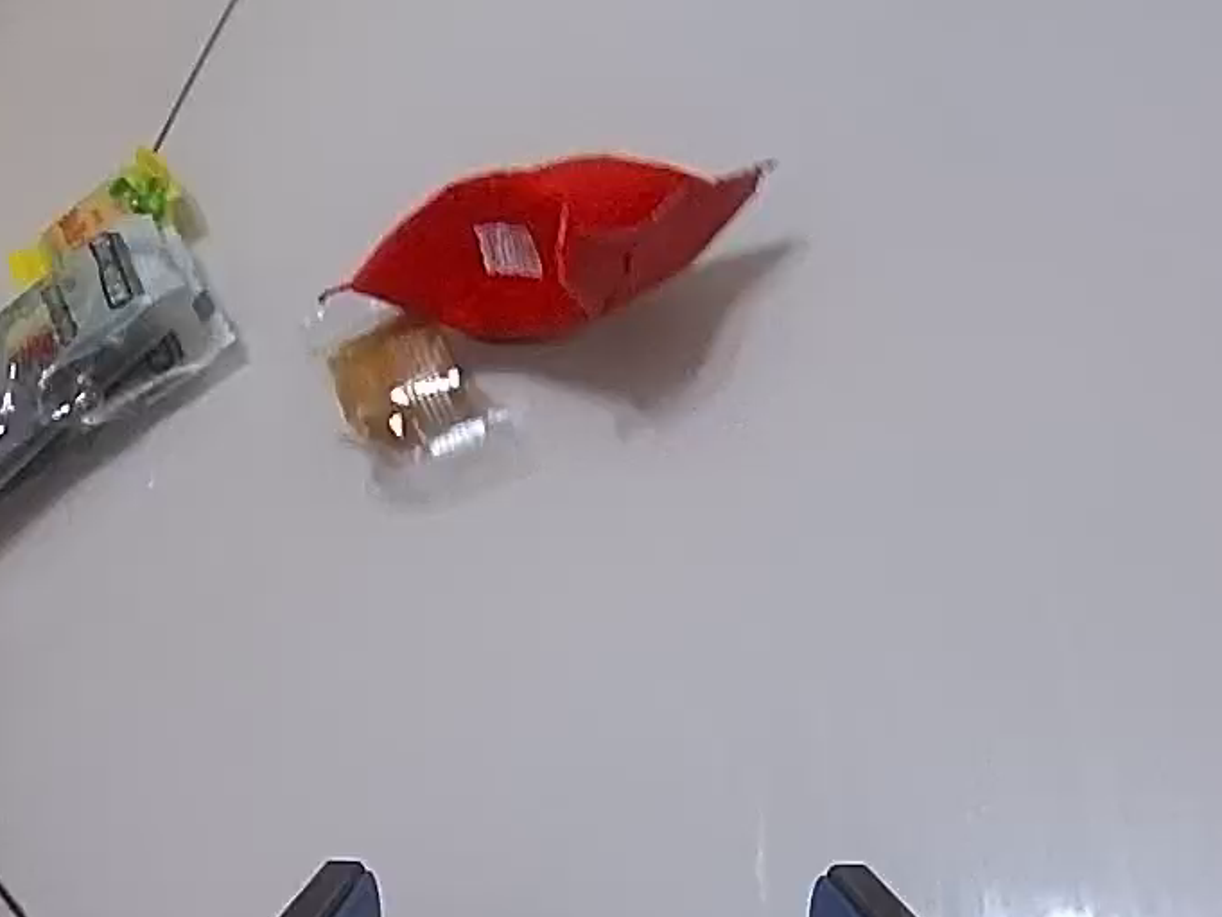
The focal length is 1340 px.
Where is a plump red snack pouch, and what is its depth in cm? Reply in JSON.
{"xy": [532, 250], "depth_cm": 21.2}
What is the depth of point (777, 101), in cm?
25.0
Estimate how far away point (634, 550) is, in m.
0.211
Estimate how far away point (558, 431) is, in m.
0.227
